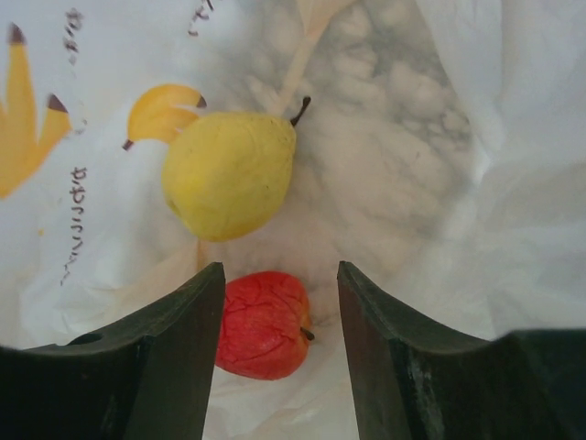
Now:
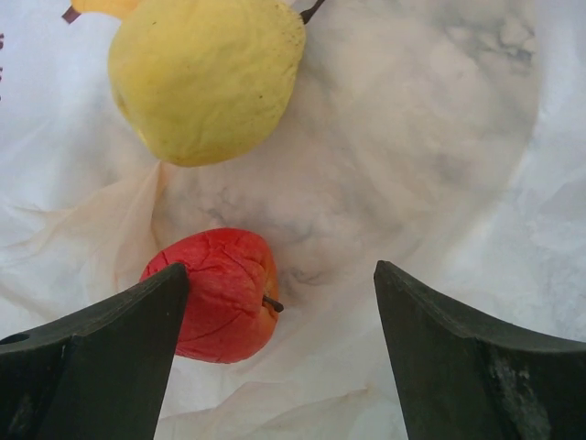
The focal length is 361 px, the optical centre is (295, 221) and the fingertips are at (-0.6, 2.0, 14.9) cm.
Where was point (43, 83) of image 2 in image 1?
[110, 194]
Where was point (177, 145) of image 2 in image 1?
[213, 229]
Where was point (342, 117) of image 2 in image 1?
[333, 191]
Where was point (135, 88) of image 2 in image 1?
[182, 195]
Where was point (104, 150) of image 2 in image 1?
[156, 235]
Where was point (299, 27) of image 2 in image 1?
[290, 130]
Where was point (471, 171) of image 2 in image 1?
[435, 225]
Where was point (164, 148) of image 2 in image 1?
[204, 232]
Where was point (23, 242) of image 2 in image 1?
[100, 314]
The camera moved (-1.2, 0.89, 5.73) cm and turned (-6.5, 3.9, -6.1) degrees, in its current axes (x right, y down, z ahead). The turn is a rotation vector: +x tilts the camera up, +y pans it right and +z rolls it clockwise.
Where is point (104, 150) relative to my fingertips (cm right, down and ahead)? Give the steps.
Same point in image 1: (156, 235)
Lens distortion: small
Without the rotation = (156, 235) rotated by (6.5, -3.9, 6.1) degrees = (128, 177)
Disparity in y = 177 - 150 = 27 px
Pixels from centre = 177 - 221 = -44 px
Depth = (focal length * move down - pixels from centre * move ahead) / disparity = (361 * 0.89 - (-44) * 5.73) / 27 = (321.29 - (-252.12)) / 27 = 573.41 / 27 = 21.2 cm
Right of the camera = (x - centre x) * depth / focal length = (104 - 295) * 21.2 / 361 = -11.2 cm
Down from the camera = (y - centre y) * depth / focal length = (150 - 221) * 21.2 / 361 = -4.2 cm
From the fingertips = (right, down, depth) - fingertips = (-11.2, -4.2, 21.2) - (-0.6, 2.0, 14.9) = (-10.6, -6.2, 6.3) cm
Would the fingertips close on that exact spot? no
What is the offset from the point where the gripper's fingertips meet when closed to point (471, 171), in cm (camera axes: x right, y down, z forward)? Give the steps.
Same point in image 1: (435, 225)
Lens distortion: small
Without the rotation = (435, 225) rotated by (6.5, -3.9, 6.1) degrees = (409, 198)
Disparity in x = 409 - 471 = -62 px
Pixels from centre = 409 - 295 = 114 px
Depth = (focal length * move right - pixels from centre * move ahead) / disparity = (361 * (-1.2) - 114 * 5.73) / (-62) = (-433.2 - 653.22) / (-62) = -1086.42 / (-62) = 17.5 cm
Right of the camera = (x - centre x) * depth / focal length = (471 - 295) * 17.5 / 361 = 8.5 cm
Down from the camera = (y - centre y) * depth / focal length = (171 - 221) * 17.5 / 361 = -2.4 cm
From the fingertips = (right, down, depth) - fingertips = (8.5, -2.4, 17.5) - (-0.6, 2.0, 14.9) = (9.1, -4.4, 2.6) cm
Would the fingertips close on that exact spot? no
